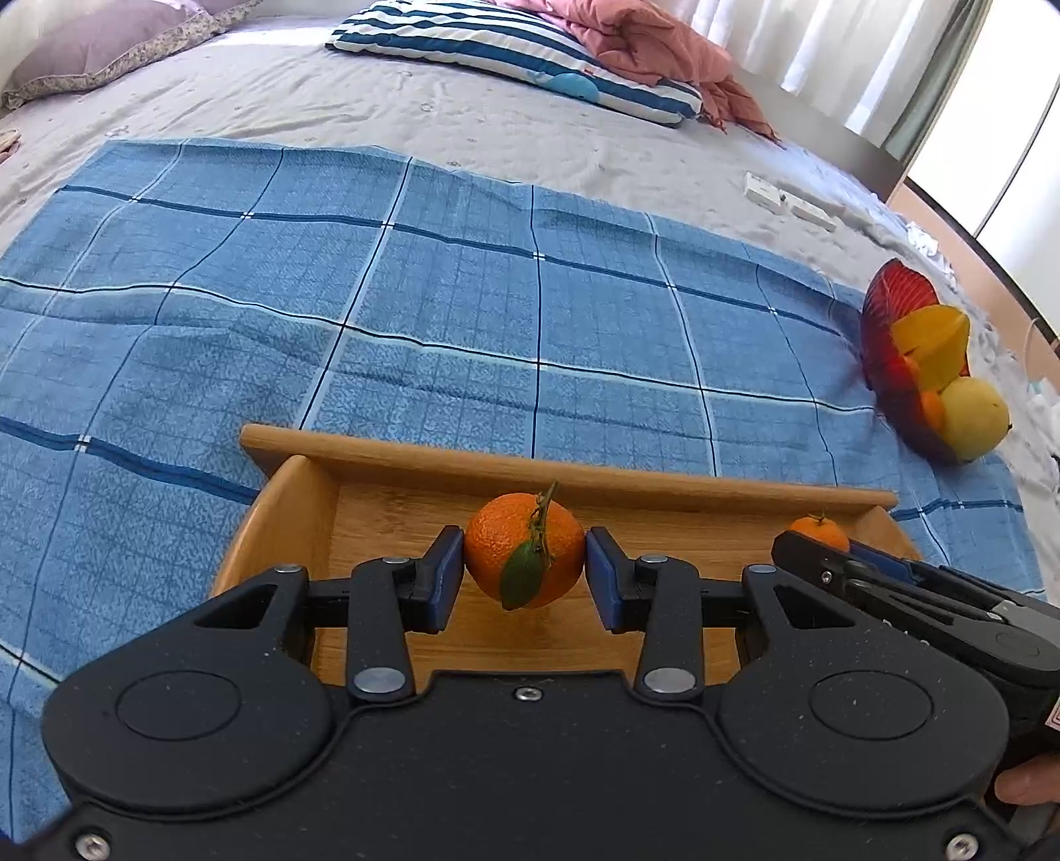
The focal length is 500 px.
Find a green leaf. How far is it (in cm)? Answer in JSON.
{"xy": [524, 569], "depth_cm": 12.9}
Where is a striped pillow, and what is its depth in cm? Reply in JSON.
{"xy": [498, 40], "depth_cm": 66.9}
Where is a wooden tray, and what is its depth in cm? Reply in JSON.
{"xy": [336, 503], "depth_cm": 18.6}
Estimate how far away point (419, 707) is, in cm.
5.5
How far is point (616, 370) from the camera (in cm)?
28.9
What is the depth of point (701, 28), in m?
1.00
